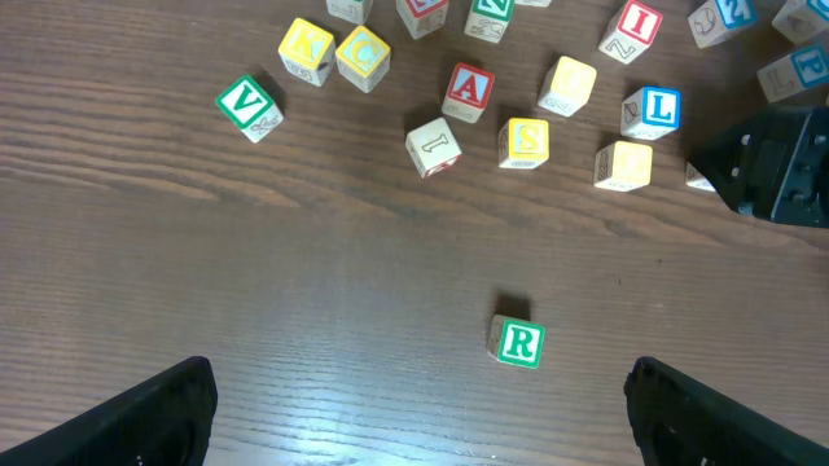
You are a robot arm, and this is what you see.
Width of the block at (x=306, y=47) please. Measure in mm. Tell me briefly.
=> Close to 37 millimetres.
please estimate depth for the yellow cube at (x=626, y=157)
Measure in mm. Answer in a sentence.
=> It's 311 millimetres away.
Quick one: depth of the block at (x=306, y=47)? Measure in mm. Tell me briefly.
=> Roughly 298 millimetres.
